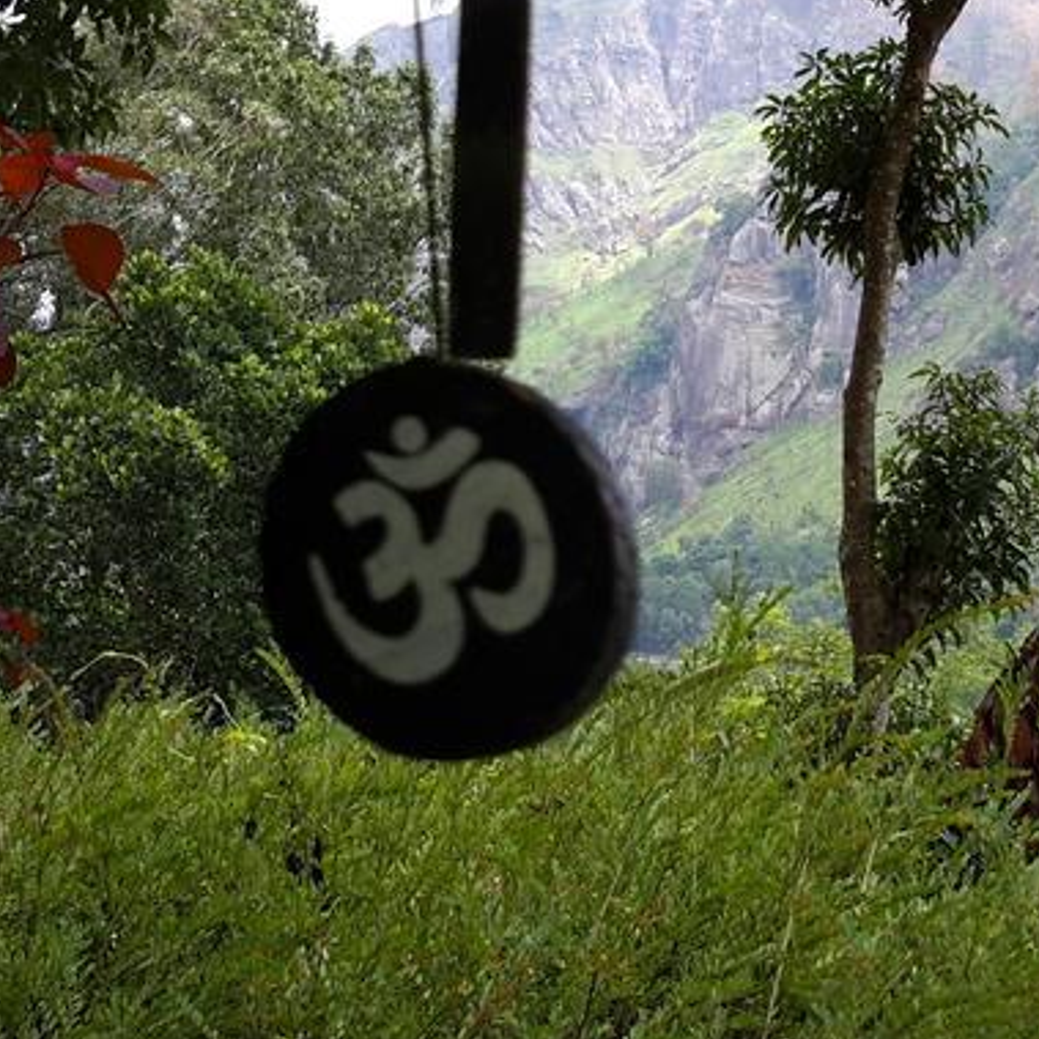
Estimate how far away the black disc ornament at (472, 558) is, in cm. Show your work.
Endpoints: (447, 358), (447, 761)
Real size ≈ 20.2 cm
Size in pixels = 761 − 358 = 403 px
Focal length ≈ 2080 px
Depth = focal length × real size ÷ size in pixels = 2080 × 20.2 ÷ 403 = 104.3 cm
